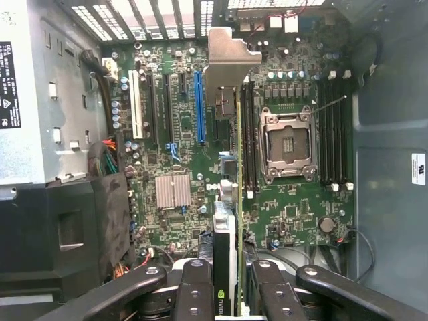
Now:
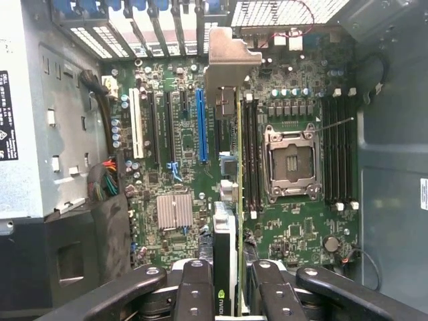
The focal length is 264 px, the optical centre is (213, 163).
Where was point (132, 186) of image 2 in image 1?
[132, 166]
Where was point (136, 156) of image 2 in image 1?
[135, 137]
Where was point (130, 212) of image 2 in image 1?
[130, 192]
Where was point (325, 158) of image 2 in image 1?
[320, 140]
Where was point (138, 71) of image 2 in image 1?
[137, 54]
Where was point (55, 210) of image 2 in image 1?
[56, 178]
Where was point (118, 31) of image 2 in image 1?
[118, 11]
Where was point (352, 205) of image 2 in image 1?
[347, 186]
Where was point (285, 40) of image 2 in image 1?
[280, 22]
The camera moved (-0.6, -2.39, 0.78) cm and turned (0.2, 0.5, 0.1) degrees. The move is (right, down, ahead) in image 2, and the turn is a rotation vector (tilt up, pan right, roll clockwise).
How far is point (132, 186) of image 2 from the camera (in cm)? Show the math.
In image 1: (132, 166)
Lens distortion: small
Corrected for the turn = (132, 166) rotated by (-0.2, -0.5, -0.1) degrees = (129, 167)
Shift in y = 167 - 186 = -19 px
Pixels from centre = 167 - 163 = 4 px
Depth = (focal length · move down - pixels from centre · move ahead) / shift = (264 · (-2.39) - 4 · 0.78) / (-19) = (-630.96 - 3.12) / (-19) = -634.08 / (-19) = 33.4 cm
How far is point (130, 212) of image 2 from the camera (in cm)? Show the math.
In image 1: (130, 192)
Lens distortion: small
Corrected for the turn = (130, 192) rotated by (-0.2, -0.5, -0.1) degrees = (127, 193)
Shift in y = 193 - 212 = -19 px
Pixels from centre = 193 - 163 = 30 px
Depth = (focal length · move down - pixels from centre · move ahead) / shift = (264 · (-2.39) - 30 · 0.78) / (-19) = (-630.96 - 23.4) / (-19) = -654.36 / (-19) = 34.4 cm
